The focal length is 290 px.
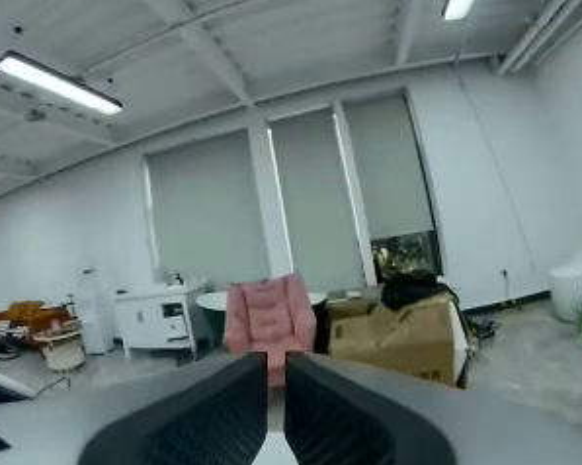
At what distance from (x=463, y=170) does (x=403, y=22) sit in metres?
1.563

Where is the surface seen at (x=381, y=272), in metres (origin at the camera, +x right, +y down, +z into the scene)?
(0.968, 0.435, 3.079)

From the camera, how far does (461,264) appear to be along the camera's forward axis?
9.067 feet

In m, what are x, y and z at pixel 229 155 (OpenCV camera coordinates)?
(-0.718, -0.893, 3.305)

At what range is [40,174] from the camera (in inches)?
142.52

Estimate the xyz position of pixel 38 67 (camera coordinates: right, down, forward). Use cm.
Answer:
(-169.0, -106.3, 141.1)

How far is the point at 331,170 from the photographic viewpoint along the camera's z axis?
3.120 m

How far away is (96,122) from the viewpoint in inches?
116.79

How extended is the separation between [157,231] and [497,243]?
389.1cm

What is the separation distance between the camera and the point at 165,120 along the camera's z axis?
10.251 ft

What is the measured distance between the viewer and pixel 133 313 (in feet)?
9.866

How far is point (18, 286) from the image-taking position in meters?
4.083

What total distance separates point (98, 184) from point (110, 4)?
9.034ft

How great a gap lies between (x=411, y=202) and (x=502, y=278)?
1.244 metres

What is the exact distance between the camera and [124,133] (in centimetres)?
326.8

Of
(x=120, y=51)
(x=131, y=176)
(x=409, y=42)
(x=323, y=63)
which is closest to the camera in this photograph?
(x=120, y=51)

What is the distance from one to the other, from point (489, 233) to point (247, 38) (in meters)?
2.949

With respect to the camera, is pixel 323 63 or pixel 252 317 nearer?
pixel 252 317

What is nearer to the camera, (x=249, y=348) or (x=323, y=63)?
(x=249, y=348)

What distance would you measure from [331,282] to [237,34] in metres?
2.567

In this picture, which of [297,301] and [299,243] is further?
[299,243]

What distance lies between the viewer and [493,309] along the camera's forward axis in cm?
267.2

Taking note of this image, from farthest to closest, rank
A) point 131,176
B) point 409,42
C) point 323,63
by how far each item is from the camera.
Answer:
point 131,176
point 323,63
point 409,42
